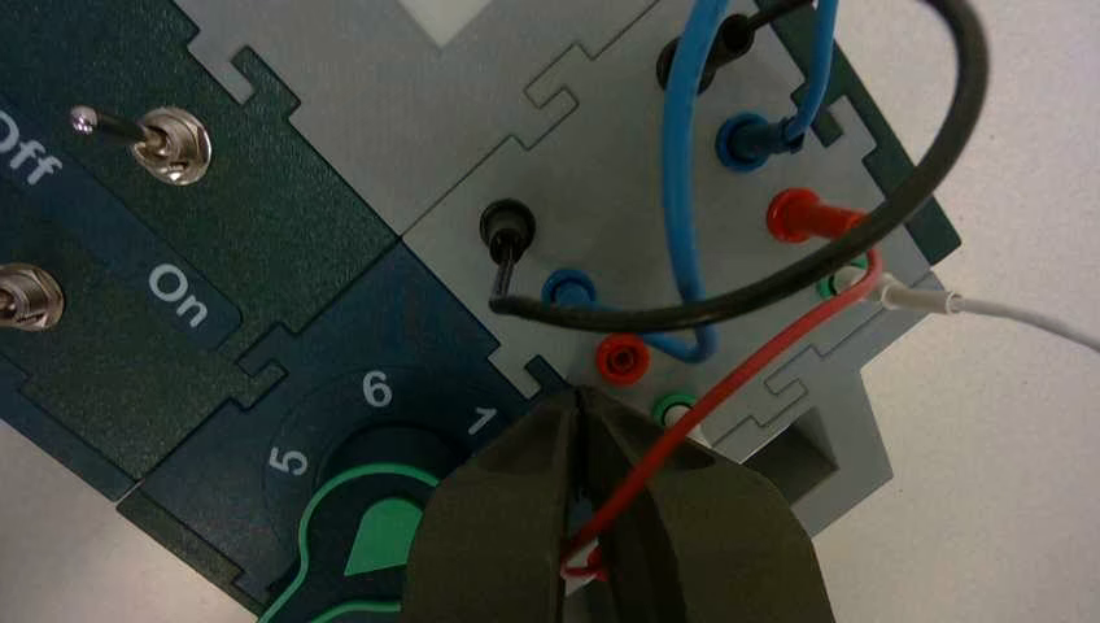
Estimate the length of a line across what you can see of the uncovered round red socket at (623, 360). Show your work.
Actual span ≈ 1.4 cm
Edges: (596, 360), (650, 360)
Apparent span = 650 - 596 = 54 px
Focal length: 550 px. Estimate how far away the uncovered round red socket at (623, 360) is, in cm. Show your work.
Distance from the camera = focal length · actual span / apparent span = 550 · 1.4 / 54 = 14.3 cm
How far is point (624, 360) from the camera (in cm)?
14.5
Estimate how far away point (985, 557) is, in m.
0.261
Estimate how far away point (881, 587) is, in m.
0.260
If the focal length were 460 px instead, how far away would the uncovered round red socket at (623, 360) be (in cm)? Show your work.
Distance from the camera = focal length · actual span / apparent span = 460 · 1.4 / 54 = 11.9 cm
